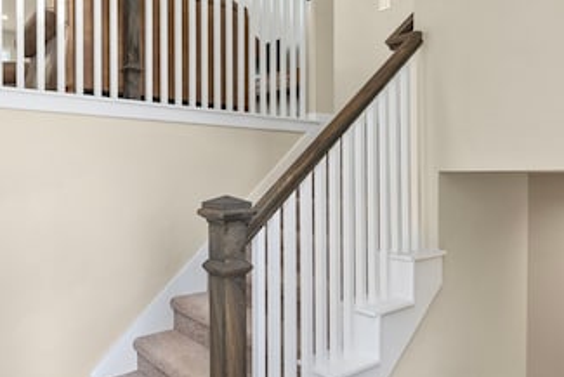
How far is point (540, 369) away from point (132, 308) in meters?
3.34

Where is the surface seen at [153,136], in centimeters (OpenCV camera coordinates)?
(-71, -29, 240)

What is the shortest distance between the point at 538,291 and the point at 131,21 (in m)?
3.63

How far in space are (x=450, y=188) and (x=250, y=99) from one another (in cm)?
134

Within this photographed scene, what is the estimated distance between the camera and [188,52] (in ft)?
8.72

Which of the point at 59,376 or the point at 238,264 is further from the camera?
the point at 59,376

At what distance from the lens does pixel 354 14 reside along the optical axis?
446cm

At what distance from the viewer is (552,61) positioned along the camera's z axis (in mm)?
1825

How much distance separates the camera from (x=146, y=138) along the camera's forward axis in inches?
93.1

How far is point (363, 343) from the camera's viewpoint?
74.3 inches

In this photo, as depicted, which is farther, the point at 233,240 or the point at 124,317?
the point at 124,317

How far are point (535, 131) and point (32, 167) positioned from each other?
2046 mm

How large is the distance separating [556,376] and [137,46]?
390 centimetres

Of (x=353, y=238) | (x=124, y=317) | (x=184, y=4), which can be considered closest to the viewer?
(x=353, y=238)

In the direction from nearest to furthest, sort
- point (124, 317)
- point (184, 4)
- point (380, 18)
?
point (124, 317)
point (184, 4)
point (380, 18)

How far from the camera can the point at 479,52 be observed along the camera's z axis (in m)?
2.01

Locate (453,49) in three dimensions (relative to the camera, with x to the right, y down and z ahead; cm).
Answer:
(69, -59, 208)

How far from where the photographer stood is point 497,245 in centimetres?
257

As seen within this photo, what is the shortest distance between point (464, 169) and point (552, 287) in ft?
7.87

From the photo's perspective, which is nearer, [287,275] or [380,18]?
[287,275]

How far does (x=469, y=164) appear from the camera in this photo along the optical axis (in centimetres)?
207

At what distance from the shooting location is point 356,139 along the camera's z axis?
6.11 ft

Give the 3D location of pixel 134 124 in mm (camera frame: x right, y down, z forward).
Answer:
(-791, -343, 2312)
